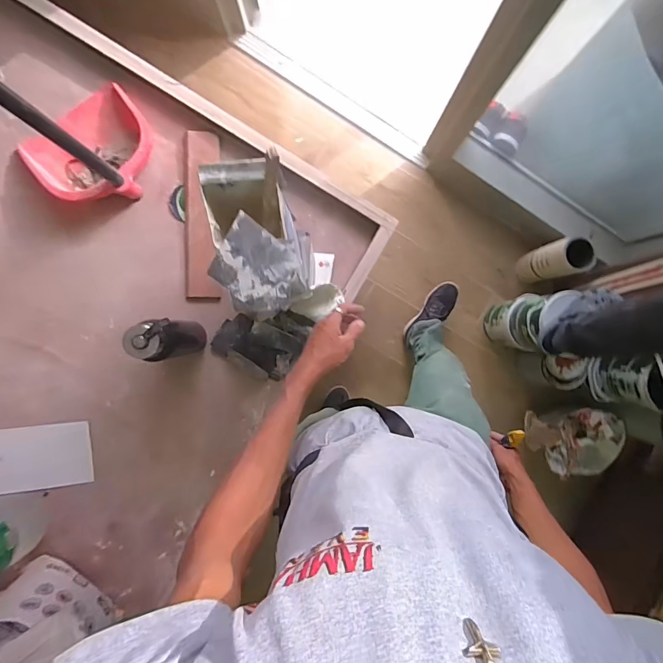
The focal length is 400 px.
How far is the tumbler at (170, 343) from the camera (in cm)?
84.7
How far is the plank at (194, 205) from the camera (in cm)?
98.0
